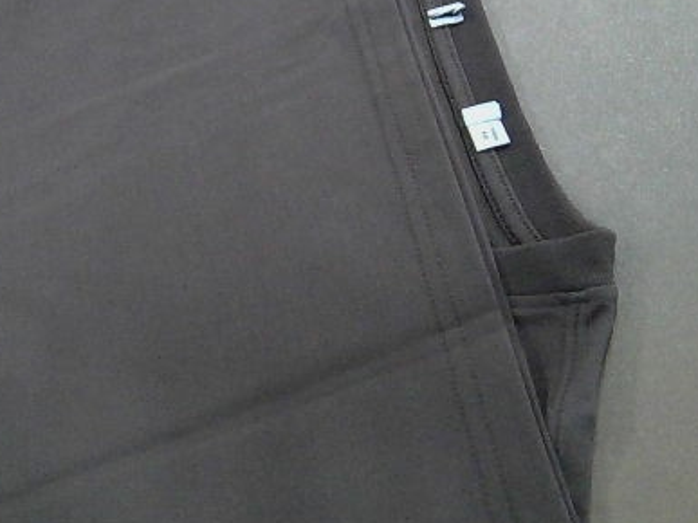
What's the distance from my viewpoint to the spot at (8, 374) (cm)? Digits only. 31.8
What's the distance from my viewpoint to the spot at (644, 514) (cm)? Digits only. 25.1
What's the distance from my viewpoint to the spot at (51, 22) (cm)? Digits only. 38.8
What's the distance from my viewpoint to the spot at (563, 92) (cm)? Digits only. 30.8
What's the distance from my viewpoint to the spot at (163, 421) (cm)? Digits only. 29.5
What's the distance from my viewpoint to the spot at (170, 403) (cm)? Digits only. 29.7
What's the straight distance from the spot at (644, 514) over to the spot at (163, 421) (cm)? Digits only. 15.6
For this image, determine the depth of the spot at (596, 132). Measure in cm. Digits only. 29.9
